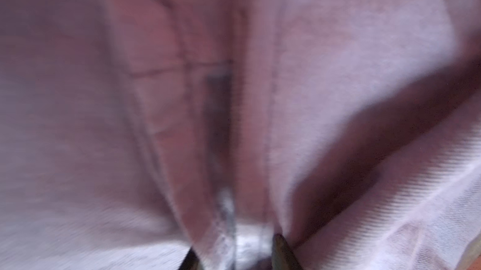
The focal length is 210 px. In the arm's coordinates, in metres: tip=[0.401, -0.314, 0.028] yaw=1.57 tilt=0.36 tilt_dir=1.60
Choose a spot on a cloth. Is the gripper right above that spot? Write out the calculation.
Cloth: pixel (64, 178)
Spot straight below the gripper: (236, 244)
Gap right in the picture ≈ -0.057 m
Gap up in the picture ≈ 0.042 m
Picture right, in the arm's axes = (cos(yaw), sin(yaw)) = (cos(1.57), sin(1.57)) = (0.001, 1.000)
Picture up, in the arm's axes = (-sin(yaw), cos(yaw)) = (-1.000, 0.001)
Move = gap right × picture right + gap up × picture up = -0.057 × (0.001, 1.000) + 0.042 × (-1.000, 0.001) = (-0.042, -0.057) m
New position = tip + move = (0.401, -0.314) + (-0.042, -0.057) = (0.359, -0.371) m
Distance to move = √((-0.042)² + (-0.057)²) = 0.071 m
Lined up (within 0.02 m)? 0.071 ≥ 0.02, so no
